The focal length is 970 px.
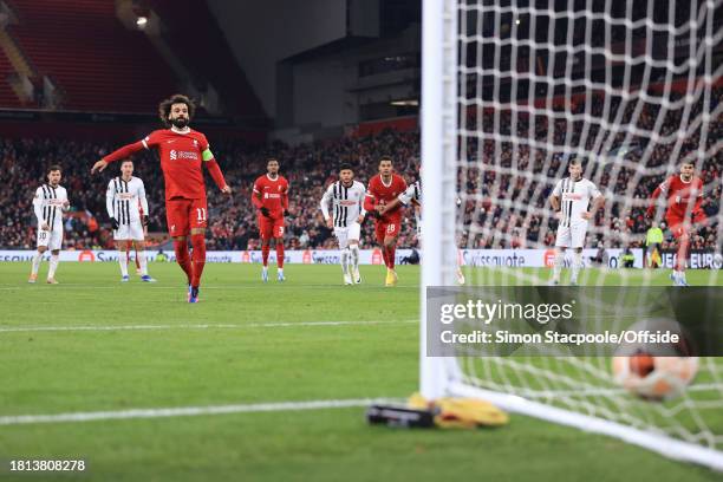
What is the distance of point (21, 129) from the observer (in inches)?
1886

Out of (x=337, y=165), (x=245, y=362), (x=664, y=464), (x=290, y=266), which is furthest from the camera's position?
(x=337, y=165)

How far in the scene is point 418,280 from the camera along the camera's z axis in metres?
18.1

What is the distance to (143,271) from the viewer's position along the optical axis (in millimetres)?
17719

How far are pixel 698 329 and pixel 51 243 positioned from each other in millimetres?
12580

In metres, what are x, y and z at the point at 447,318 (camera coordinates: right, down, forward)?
(0.60, 0.54, 6.81)

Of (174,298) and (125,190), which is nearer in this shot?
(174,298)

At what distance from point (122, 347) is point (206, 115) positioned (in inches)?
1679

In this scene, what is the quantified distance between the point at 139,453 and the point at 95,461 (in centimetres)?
18

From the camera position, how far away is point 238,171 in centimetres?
4809

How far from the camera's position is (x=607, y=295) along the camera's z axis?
12273 millimetres

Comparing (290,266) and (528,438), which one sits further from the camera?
(290,266)

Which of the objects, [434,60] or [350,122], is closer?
[434,60]

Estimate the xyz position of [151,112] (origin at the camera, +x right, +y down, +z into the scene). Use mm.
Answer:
(-10277, -6282, 47562)

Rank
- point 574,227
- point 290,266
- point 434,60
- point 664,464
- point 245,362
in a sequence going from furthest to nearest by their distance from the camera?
1. point 290,266
2. point 574,227
3. point 245,362
4. point 434,60
5. point 664,464

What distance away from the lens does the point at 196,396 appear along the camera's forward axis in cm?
473

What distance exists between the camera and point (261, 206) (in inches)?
720

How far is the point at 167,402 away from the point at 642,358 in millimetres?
2175

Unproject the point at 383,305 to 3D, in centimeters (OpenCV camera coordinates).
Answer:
(25, 73, 1104)

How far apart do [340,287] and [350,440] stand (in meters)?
11.5

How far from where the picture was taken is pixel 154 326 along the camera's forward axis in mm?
8406

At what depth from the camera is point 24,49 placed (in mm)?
45969

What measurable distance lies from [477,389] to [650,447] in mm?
1226
